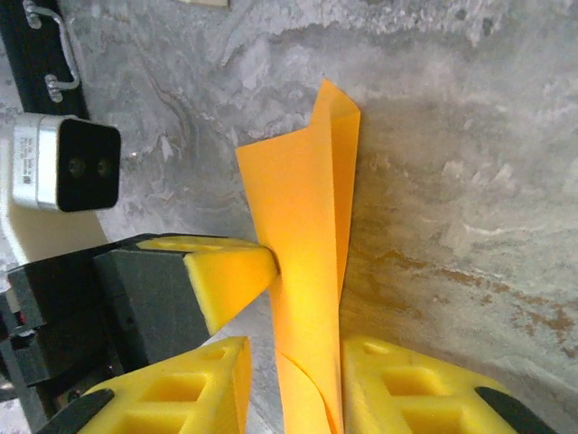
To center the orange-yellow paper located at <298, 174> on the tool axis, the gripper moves 0 cm to the right and 3 cm up.
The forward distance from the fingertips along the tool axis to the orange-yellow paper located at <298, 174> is 6 cm.
